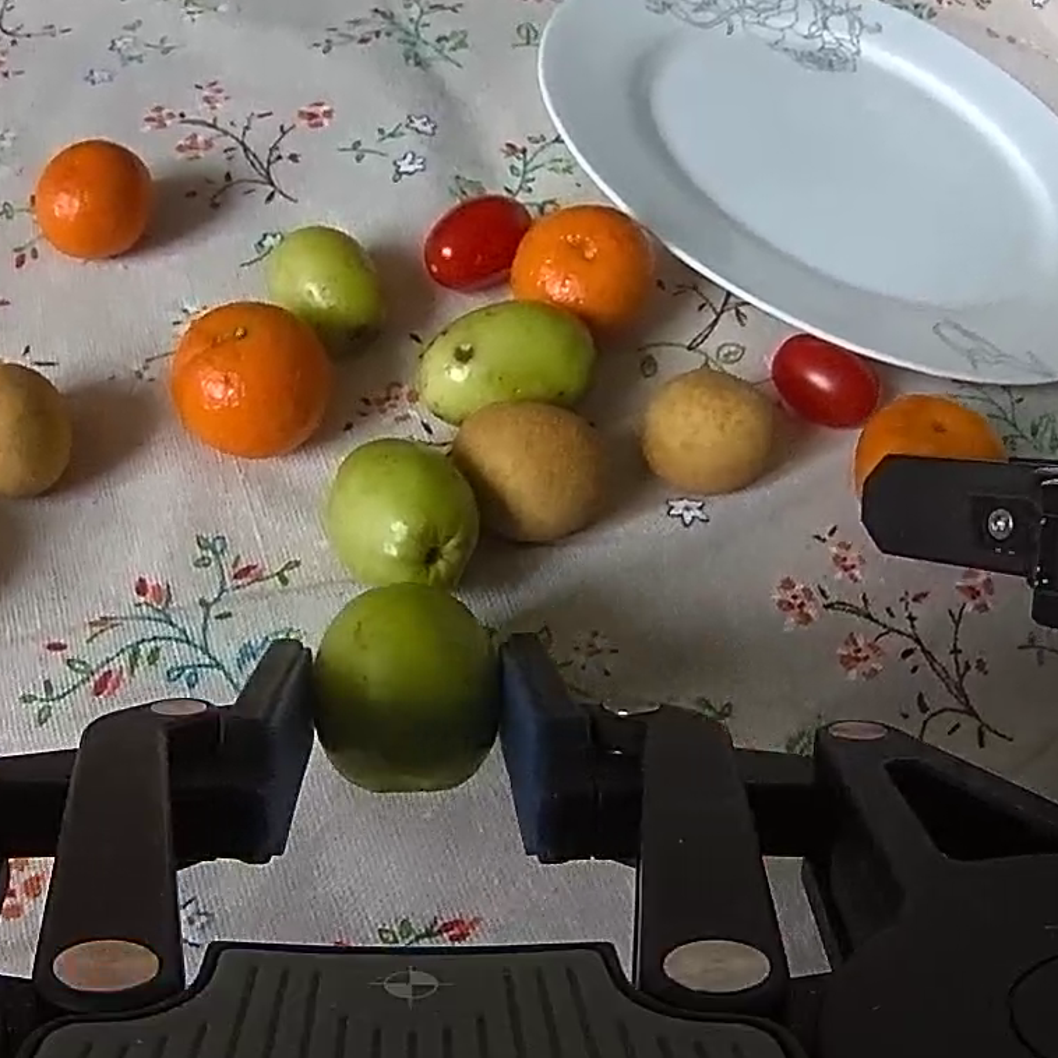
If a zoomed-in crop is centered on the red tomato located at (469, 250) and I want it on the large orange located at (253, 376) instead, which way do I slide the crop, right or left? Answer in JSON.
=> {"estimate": "left"}
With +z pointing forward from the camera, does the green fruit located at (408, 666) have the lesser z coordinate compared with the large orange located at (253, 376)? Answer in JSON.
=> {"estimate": "yes"}
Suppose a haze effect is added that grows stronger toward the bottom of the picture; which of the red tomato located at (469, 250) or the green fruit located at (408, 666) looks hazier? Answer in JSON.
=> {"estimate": "the green fruit"}
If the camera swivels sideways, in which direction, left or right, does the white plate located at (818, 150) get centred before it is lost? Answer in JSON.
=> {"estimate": "right"}
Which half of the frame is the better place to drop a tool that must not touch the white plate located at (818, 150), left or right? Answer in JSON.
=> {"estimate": "left"}
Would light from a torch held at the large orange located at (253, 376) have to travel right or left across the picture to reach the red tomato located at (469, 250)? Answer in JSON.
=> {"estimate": "right"}
